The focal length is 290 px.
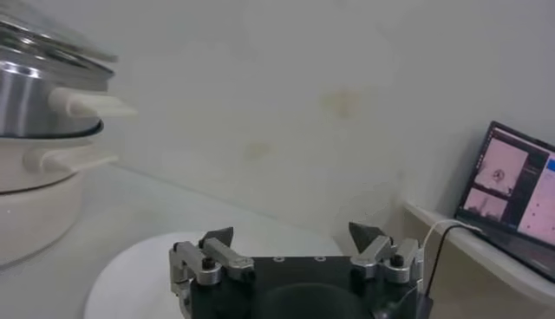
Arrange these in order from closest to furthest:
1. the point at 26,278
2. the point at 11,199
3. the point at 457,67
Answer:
1. the point at 11,199
2. the point at 26,278
3. the point at 457,67

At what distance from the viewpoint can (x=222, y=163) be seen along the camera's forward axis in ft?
2.182

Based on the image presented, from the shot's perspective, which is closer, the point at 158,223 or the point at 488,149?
the point at 158,223

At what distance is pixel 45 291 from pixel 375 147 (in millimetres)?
644

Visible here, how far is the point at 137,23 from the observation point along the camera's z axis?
60.0cm

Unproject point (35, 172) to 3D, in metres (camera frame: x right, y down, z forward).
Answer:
(-0.228, 0.008, 0.263)

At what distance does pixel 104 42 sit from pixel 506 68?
92.6 cm

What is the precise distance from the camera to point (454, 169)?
0.725 metres

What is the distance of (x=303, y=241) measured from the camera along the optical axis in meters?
0.634

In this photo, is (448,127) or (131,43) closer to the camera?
(131,43)

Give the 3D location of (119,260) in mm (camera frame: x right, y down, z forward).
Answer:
(-188, 112, 331)

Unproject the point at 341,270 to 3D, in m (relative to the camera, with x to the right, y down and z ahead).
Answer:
(0.034, 0.058, 0.156)

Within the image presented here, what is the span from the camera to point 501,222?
27.10 inches

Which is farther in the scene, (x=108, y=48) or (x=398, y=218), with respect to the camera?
(x=398, y=218)

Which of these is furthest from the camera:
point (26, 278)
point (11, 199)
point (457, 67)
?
point (457, 67)

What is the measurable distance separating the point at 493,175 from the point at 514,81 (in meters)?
0.237

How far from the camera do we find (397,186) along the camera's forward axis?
71.7cm

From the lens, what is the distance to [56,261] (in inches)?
13.03

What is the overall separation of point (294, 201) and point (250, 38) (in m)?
0.385

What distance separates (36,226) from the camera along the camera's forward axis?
30.4 cm

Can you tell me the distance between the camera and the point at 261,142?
0.664 meters

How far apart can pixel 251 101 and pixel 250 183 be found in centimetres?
18.9

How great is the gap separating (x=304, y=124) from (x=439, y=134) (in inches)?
13.33
